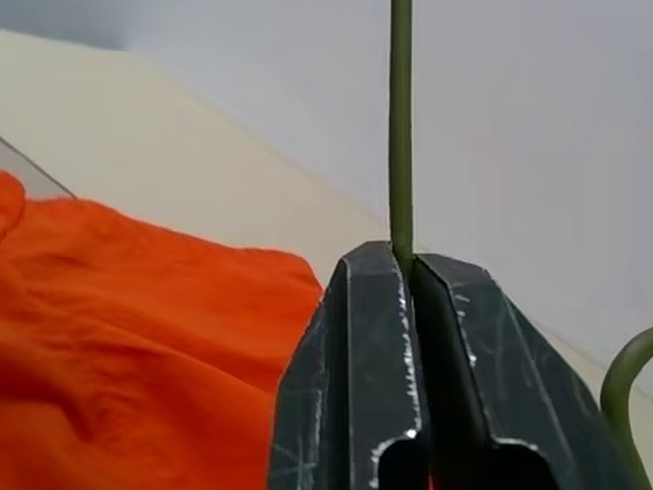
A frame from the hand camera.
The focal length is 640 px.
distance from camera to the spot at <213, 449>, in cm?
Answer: 24.4 cm
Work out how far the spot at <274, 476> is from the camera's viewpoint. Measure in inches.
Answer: 2.4 in
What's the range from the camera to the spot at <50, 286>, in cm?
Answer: 30.9 cm
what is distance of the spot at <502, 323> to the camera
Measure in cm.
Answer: 7.0 cm
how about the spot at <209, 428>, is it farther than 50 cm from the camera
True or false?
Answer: false
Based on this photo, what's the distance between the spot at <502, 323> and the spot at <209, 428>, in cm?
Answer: 19.9 cm
